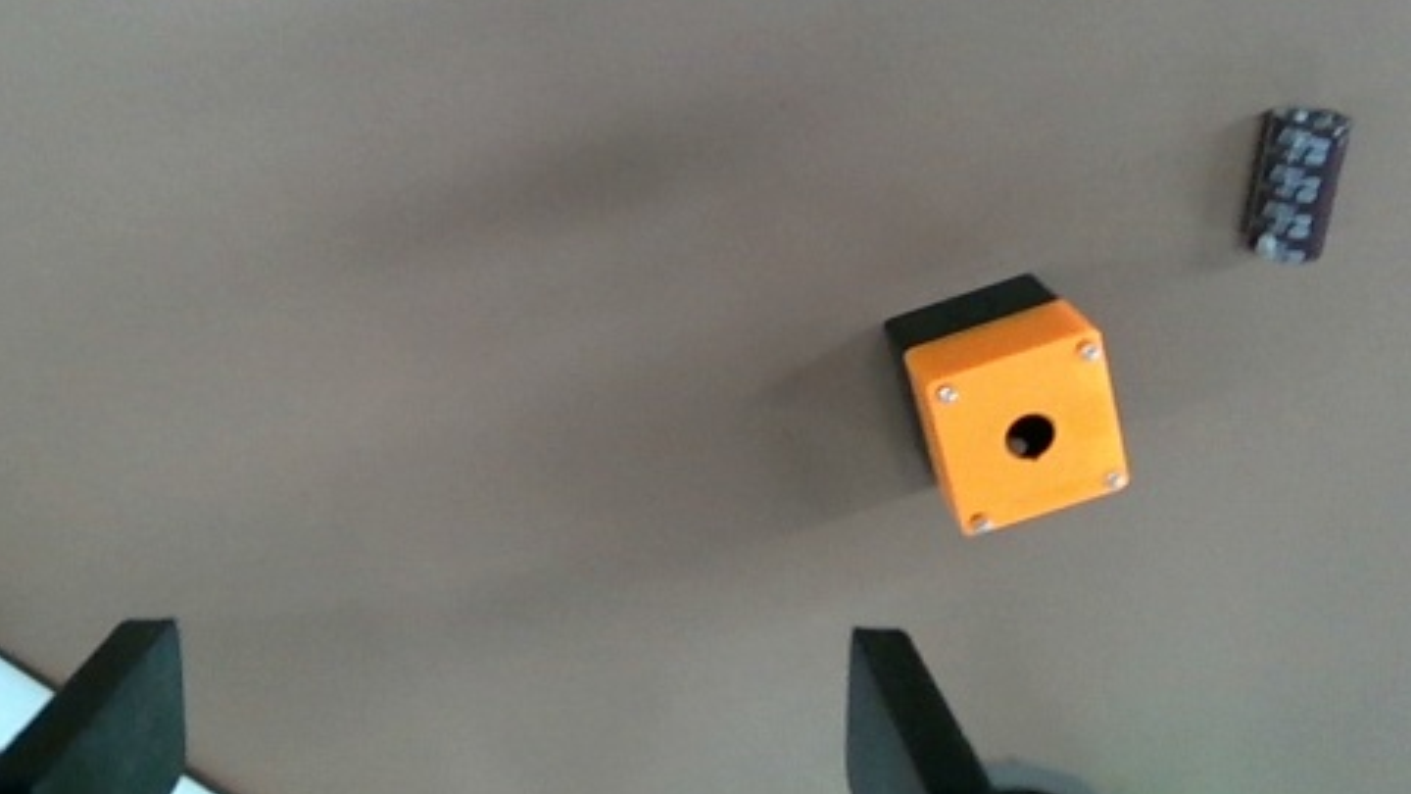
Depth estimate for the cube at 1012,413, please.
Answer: Approx. 18.2 in.
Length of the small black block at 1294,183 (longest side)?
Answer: Approx. 2.6 in.
